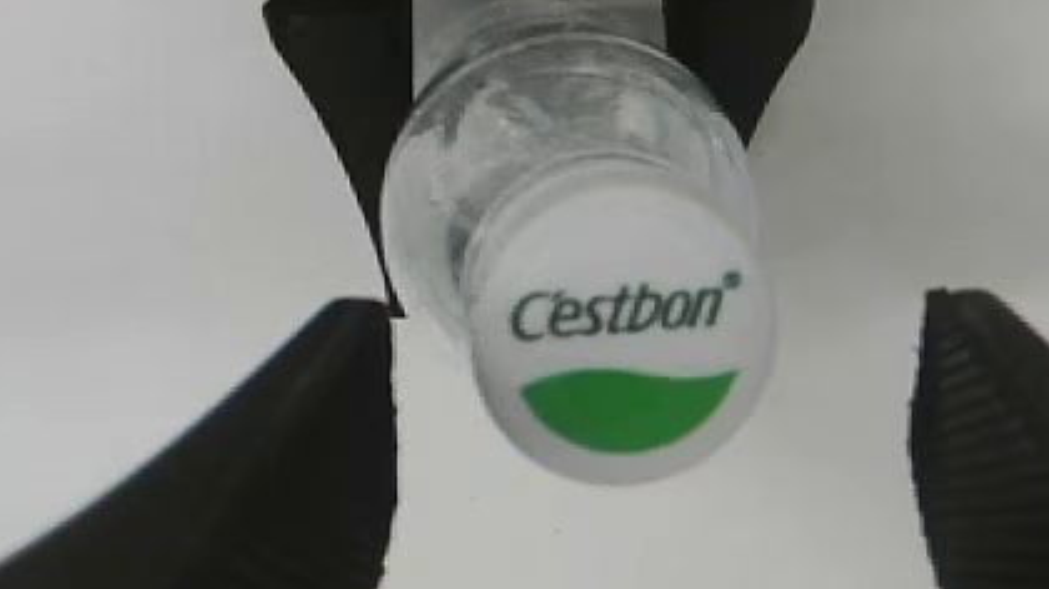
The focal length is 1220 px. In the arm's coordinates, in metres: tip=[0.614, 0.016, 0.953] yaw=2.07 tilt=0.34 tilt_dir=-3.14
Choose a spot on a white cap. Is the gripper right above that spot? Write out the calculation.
White cap: pixel (628, 340)
Going straight down, the gripper lands at: (641, 350)
Error right in the image ≈ -0.001 m
Error up in the image ≈ 0.002 m
Image right, in the arm's axes = (cos(yaw), sin(yaw)) = (cos(2.07), sin(2.07)) = (-0.479, 0.878)
Image up, in the arm's axes = (-sin(yaw), cos(yaw)) = (-0.878, -0.479)
Move = error right · image right + error up · image up = -0.001 · (-0.479, 0.878) + 0.002 · (-0.878, -0.479) = (-0.001, -0.002) m
Goal = tip + move = (0.614, 0.016) + (-0.001, -0.002) = (0.613, 0.014) m
Length of the move = √((-0.001)² + (-0.002)²) = 0.002 m
Lined up (within 0.02 m)? 0.002 < 0.02, so yes
